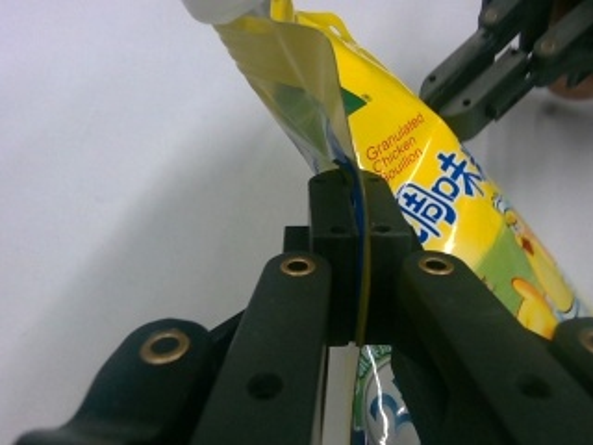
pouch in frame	True.
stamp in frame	False.
